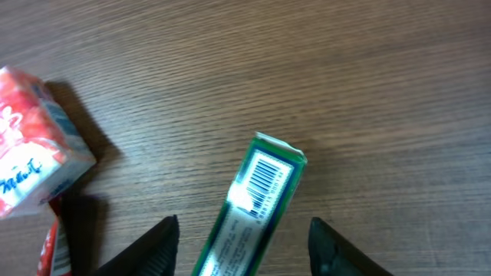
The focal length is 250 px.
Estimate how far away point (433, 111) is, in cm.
12.6
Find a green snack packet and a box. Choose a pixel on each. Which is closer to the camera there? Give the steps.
Green snack packet: pixel (265, 183), depth ≈ 10.3 cm
Box: pixel (47, 157), depth ≈ 13.4 cm
Compare the depths: 10.3 < 13.4
Closer: green snack packet
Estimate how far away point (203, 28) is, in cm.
15.2
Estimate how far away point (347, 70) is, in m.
0.135
